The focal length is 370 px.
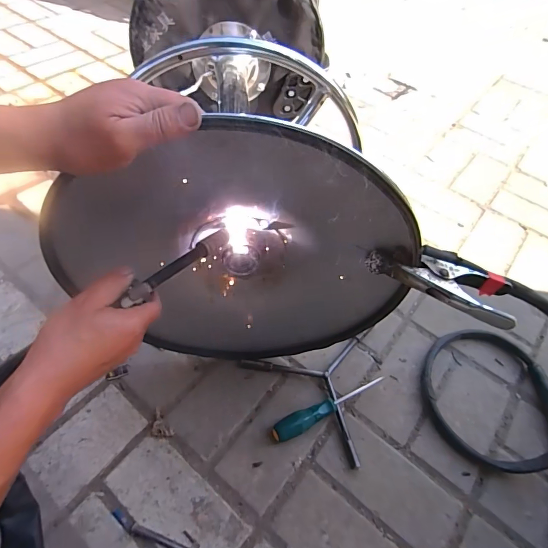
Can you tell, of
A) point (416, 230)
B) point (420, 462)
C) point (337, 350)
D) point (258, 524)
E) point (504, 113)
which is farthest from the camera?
point (504, 113)

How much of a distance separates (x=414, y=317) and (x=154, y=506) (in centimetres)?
49.8

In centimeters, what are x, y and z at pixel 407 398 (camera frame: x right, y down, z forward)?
(20.6, 19.2, 56.9)

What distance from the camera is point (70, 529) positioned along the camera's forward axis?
0.45 m

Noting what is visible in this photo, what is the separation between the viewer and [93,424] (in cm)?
51.9

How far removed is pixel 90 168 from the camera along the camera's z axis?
266mm

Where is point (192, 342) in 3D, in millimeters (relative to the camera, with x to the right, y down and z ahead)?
(-126, 105, 569)

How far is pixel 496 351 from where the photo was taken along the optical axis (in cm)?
61.8

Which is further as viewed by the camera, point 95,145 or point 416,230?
point 416,230

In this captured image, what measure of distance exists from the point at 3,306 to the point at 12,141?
1.605 feet

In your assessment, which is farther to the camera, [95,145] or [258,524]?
[258,524]

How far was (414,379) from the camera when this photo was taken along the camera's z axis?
1.924 ft

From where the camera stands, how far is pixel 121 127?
0.809 ft

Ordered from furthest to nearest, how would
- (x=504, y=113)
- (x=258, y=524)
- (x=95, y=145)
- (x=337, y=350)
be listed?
(x=504, y=113)
(x=337, y=350)
(x=258, y=524)
(x=95, y=145)

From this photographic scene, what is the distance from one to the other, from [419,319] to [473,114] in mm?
756

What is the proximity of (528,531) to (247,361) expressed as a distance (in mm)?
428

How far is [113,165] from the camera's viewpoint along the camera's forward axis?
10.42 inches

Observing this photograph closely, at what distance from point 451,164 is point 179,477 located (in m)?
0.90

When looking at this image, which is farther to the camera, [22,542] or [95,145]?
[22,542]

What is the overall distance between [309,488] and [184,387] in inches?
8.90

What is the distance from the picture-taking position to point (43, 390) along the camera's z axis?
276mm

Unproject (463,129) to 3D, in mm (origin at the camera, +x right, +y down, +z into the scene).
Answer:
(529, -406, 1034)

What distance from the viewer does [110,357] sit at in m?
0.32
